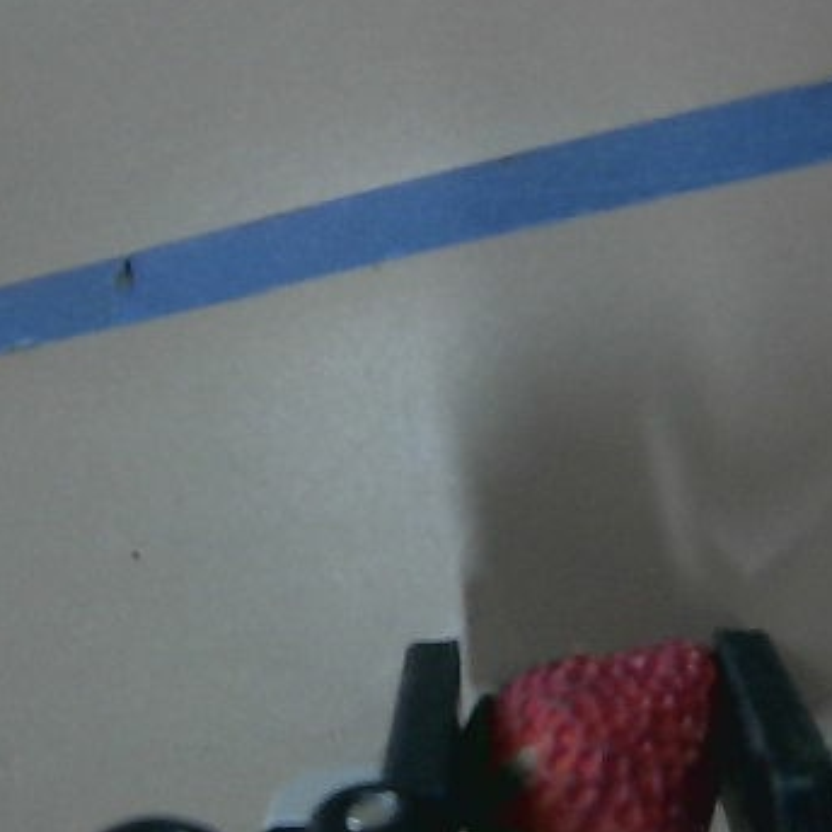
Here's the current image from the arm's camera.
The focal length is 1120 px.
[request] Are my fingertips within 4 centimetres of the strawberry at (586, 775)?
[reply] yes
